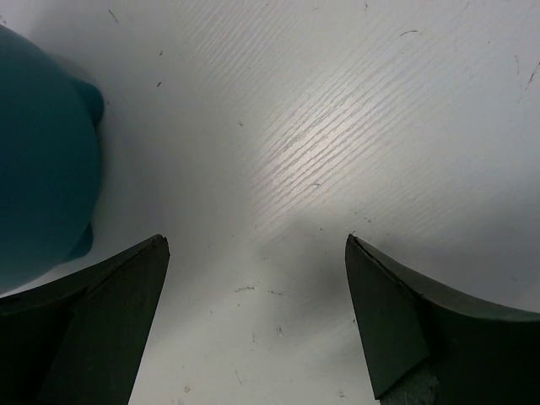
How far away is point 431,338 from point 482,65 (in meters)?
0.159

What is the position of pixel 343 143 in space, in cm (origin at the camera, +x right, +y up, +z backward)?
(4.4, 3.8, -19.8)

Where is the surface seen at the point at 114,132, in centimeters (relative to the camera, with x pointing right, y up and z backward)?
(-12.4, 5.9, -26.2)

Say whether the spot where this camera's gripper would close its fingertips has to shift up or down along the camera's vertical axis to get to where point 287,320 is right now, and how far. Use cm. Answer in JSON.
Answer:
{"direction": "down", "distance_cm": 5.9}

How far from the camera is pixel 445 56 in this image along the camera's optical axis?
6.87 inches

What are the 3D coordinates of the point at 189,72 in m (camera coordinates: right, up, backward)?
(-0.057, 0.095, -0.232)

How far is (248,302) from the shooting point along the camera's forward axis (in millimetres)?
231

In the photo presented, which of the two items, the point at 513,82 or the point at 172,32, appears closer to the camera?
the point at 513,82

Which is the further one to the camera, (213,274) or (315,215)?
(213,274)

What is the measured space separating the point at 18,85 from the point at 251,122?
0.139 metres

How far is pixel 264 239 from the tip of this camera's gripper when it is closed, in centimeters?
7.3

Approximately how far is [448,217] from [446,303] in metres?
0.121

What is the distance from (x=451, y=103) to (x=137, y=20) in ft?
0.738

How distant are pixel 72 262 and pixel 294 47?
259 mm

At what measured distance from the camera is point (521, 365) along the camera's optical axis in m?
0.051

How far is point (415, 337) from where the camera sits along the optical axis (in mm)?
79

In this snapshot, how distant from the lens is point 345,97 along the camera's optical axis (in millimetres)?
195

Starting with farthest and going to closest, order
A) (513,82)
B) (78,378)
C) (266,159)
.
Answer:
1. (266,159)
2. (513,82)
3. (78,378)

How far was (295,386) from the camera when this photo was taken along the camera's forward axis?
22.4cm

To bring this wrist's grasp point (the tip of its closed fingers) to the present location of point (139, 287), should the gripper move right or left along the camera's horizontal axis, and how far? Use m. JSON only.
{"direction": "left", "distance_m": 0.040}

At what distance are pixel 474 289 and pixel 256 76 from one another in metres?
0.181

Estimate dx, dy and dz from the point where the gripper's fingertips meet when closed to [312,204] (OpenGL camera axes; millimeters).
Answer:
(33, 18, -58)

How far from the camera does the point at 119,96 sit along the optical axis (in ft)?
0.841

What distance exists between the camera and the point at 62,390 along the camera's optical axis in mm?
77

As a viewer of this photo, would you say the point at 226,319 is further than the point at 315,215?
Yes

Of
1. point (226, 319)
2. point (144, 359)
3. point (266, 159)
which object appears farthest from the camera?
point (144, 359)

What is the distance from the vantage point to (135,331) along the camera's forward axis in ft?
0.374
